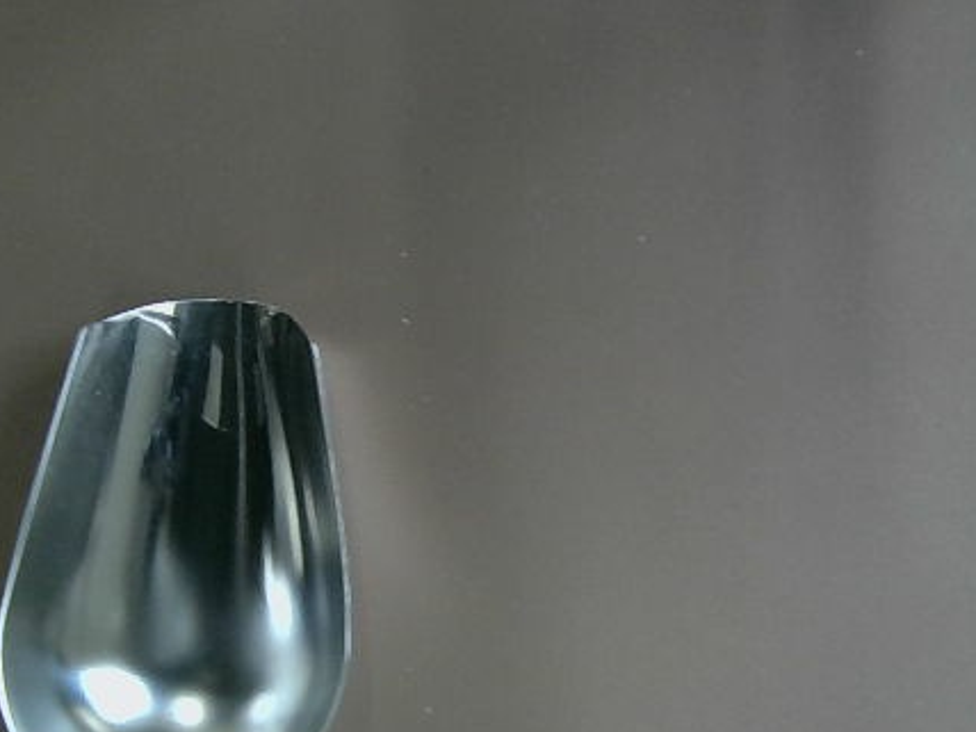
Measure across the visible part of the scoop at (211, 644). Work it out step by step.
Real size ≈ 10.0 cm
Endpoints: (2, 595), (344, 675)
Size in the image = √((344 - 2)² + (675 - 595)²) = 351 px
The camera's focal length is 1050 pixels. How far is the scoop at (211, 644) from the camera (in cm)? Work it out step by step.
Depth = focal length × real size / size in the image = 1050 × 10.0 / 351 = 29.9 cm
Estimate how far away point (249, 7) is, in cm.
31.7
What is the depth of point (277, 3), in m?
0.316
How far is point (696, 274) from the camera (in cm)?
31.2
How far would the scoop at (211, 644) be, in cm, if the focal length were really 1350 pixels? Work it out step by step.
Depth = focal length × real size / size in the image = 1350 × 10.0 / 351 = 38.5 cm
